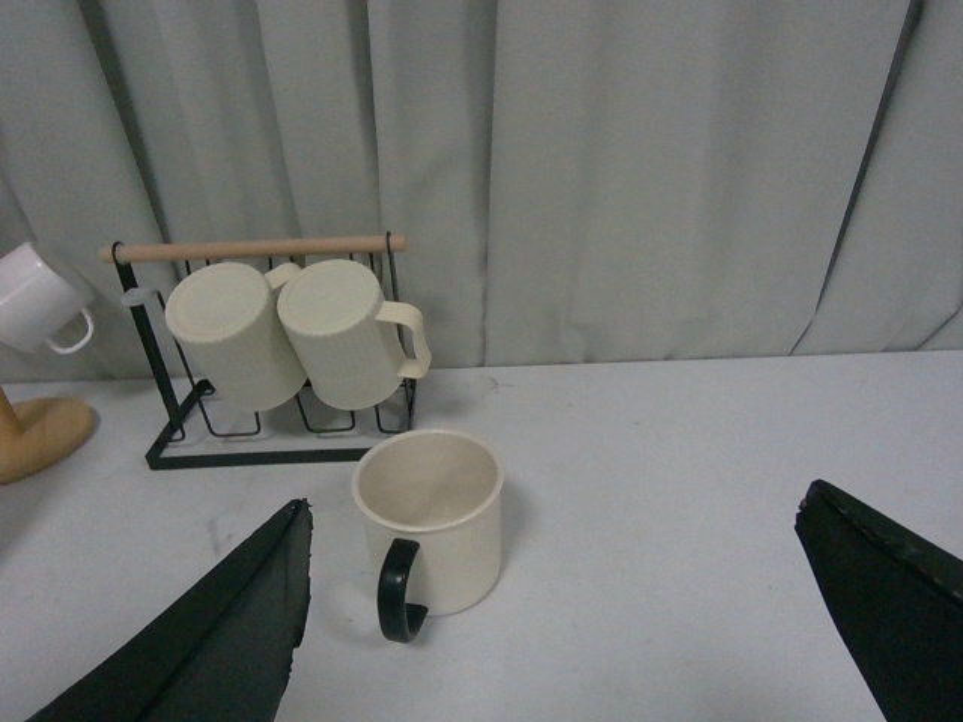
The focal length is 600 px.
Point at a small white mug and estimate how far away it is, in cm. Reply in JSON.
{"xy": [221, 309], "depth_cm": 42.1}
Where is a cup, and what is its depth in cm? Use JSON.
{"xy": [426, 488], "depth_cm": 43.2}
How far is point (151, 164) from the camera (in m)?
0.502
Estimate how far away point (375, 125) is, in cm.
47.4
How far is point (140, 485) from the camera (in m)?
0.496
